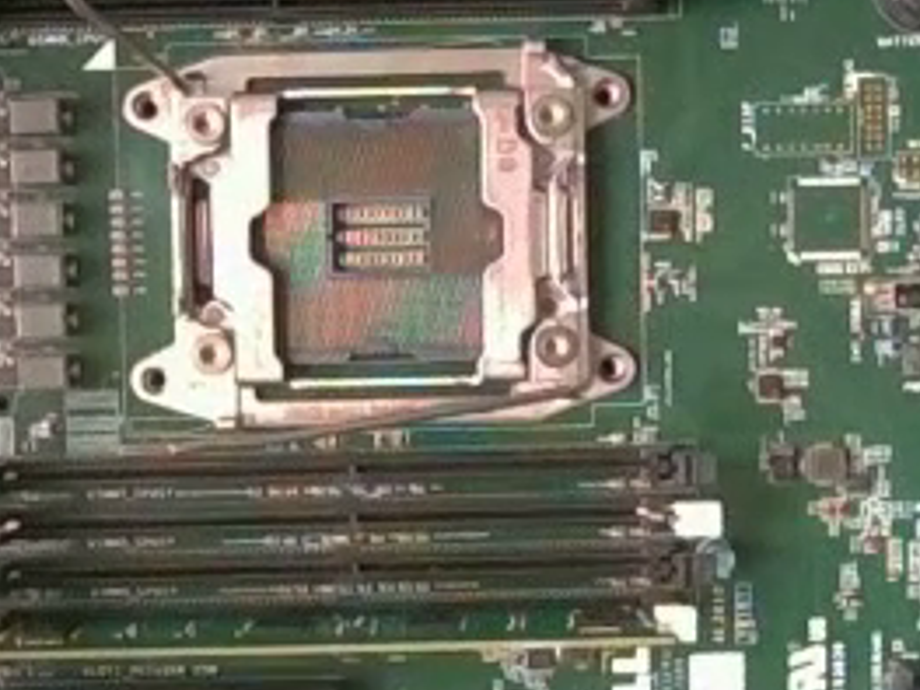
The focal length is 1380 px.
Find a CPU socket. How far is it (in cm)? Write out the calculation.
Location: (379, 208)
Edge pixels: (176, 241), (585, 230)
Span in pixels = sqrt((585 - 176)^2 + (241 - 230)^2) = 409 px
True span ≈ 8.3 cm
Depth = focal length * true span / span in pixels = 1380 * 8.3 / 409 = 28.0 cm
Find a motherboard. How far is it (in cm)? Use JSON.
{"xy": [278, 401], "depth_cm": 28.5}
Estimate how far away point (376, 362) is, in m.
0.283
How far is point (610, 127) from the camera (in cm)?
28.5
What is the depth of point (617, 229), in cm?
28.5
